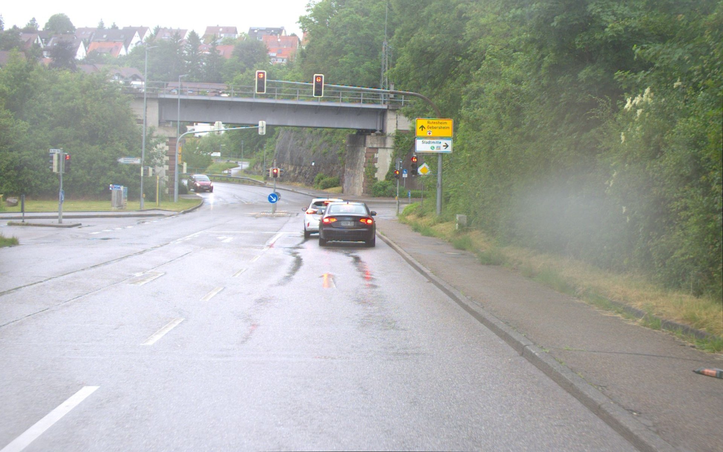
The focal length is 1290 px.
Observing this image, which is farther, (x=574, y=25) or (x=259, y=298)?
(x=574, y=25)

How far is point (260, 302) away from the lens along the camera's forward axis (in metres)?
18.9

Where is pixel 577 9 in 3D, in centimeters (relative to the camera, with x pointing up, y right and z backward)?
(445, 462, -2730)

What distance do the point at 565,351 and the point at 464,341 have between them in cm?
191

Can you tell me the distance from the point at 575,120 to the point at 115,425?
22270 mm

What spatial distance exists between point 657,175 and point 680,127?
1028 millimetres

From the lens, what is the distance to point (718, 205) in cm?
1783

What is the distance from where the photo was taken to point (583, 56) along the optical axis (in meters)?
29.4

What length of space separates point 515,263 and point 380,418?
20986mm

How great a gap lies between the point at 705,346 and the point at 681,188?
234 inches

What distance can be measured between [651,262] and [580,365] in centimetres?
1112

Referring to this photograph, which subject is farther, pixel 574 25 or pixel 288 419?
pixel 574 25

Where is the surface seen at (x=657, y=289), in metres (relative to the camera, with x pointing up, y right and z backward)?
(-1.05, 4.68, -20.24)

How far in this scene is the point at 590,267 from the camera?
2631 cm

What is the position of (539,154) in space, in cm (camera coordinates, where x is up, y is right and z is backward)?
(160, 432, -3087)

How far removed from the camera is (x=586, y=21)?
26.6 meters

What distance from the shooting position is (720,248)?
18.1 m

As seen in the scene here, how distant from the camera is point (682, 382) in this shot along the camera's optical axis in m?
11.0

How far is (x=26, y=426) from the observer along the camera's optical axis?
8.52 meters

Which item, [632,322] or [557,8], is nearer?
[632,322]

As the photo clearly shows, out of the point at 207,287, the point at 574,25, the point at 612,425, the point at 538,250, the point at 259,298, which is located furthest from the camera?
the point at 538,250

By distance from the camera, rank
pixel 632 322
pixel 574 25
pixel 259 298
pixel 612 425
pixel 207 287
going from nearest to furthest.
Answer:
1. pixel 612 425
2. pixel 632 322
3. pixel 259 298
4. pixel 207 287
5. pixel 574 25

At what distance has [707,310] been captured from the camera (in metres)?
16.6
